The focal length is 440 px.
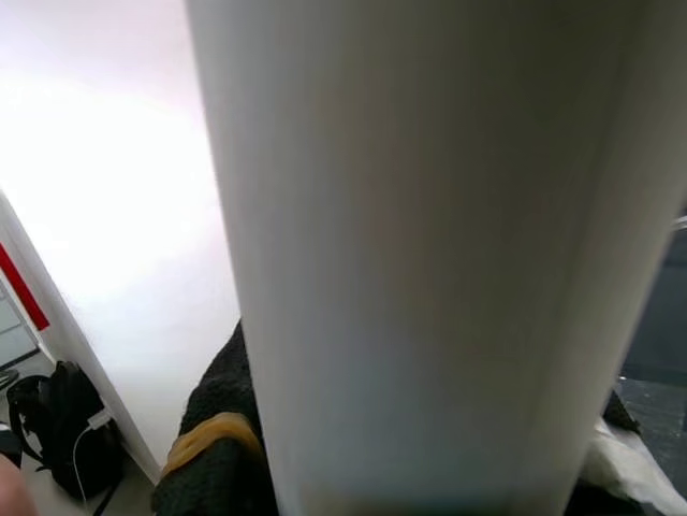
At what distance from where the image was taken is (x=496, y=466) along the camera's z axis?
65mm

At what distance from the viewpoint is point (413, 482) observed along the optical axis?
6.4cm

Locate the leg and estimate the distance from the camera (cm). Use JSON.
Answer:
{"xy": [429, 247], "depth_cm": 5.2}

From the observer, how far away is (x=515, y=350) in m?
0.056

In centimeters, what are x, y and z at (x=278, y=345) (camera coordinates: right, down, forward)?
(-0.9, 1.4, 6.3)

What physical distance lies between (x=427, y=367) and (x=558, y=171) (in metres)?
0.029

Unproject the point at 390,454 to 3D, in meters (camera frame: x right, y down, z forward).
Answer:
(0.007, 0.030, 0.063)

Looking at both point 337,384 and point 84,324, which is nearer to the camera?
point 337,384

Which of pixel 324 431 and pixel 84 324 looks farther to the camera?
pixel 84 324

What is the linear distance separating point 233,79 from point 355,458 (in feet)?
0.182

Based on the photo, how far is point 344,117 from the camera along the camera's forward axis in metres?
0.049

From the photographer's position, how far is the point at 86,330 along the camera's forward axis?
1.029 m

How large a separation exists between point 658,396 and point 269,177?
388 millimetres

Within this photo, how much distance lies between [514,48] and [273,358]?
0.051 metres

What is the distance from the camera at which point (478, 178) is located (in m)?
0.049

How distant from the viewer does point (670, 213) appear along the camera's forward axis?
0.182 feet

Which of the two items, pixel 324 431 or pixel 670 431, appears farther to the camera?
pixel 670 431

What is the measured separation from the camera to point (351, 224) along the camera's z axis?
5.2cm
